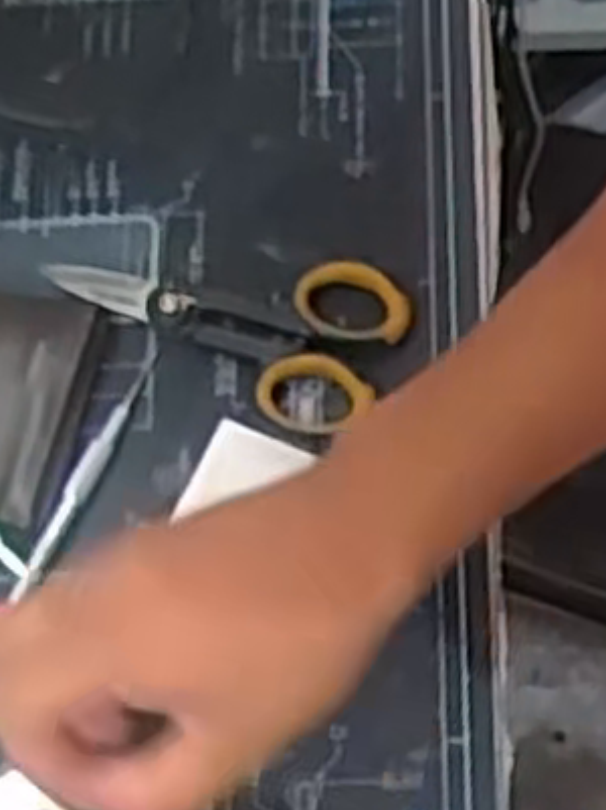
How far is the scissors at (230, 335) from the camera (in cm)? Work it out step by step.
Edge pixels: (62, 291), (403, 289)
Real size across the line of sight ≈ 12.9 cm
Size in the image = √((403 - 62)² + (291 - 289)²) = 341 px
Focal length ≈ 1490 px
Distance from the camera = focal length × real size / size in the image = 1490 × 12.9 / 341 = 56.4 cm
